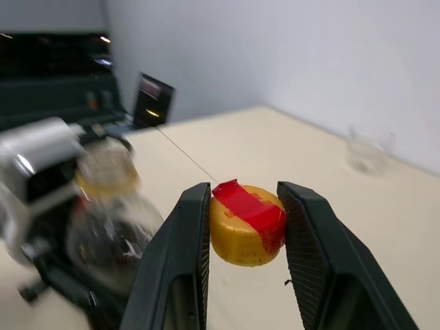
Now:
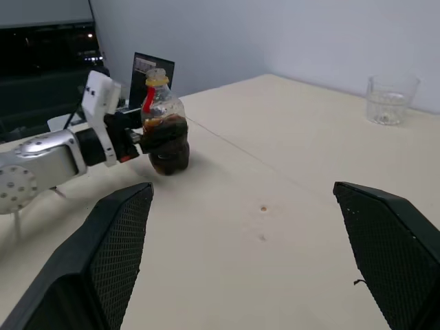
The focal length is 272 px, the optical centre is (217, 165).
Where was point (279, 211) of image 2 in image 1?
hidden
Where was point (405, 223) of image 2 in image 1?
on the gripper
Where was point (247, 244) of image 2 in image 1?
hidden
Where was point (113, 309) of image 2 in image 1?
on the gripper
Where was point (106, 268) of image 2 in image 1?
on the gripper
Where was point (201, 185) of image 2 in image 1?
hidden
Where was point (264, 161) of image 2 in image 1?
hidden
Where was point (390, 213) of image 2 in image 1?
on the gripper
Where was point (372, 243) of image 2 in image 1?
on the gripper
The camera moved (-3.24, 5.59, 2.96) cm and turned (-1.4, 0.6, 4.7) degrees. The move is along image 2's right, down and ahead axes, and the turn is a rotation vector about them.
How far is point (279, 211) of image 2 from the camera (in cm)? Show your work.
Match in image 1: hidden, so can't triangulate
Depth by eye ~ 31.8 cm
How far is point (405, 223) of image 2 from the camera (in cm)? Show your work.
Match in image 1: it moves with the camera, so can't triangulate
Depth by eye ~ 6.7 cm
